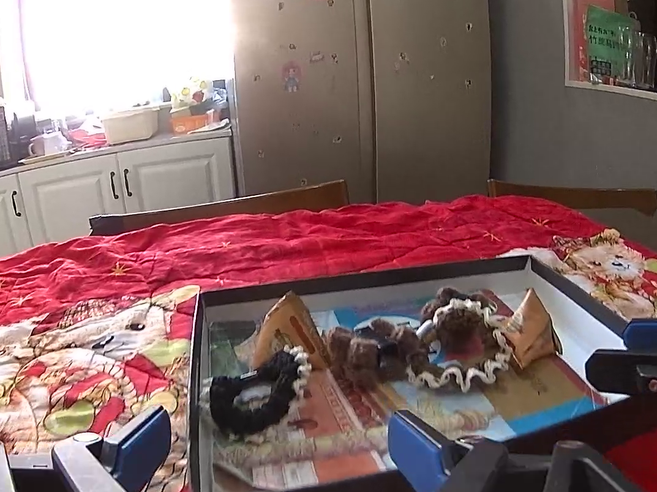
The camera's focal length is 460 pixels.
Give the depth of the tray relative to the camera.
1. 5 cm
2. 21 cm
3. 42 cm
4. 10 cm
2
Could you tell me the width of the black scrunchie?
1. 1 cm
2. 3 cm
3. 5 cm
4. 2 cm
3
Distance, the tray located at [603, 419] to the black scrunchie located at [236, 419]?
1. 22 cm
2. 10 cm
1
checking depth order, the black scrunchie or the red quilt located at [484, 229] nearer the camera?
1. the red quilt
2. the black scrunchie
2
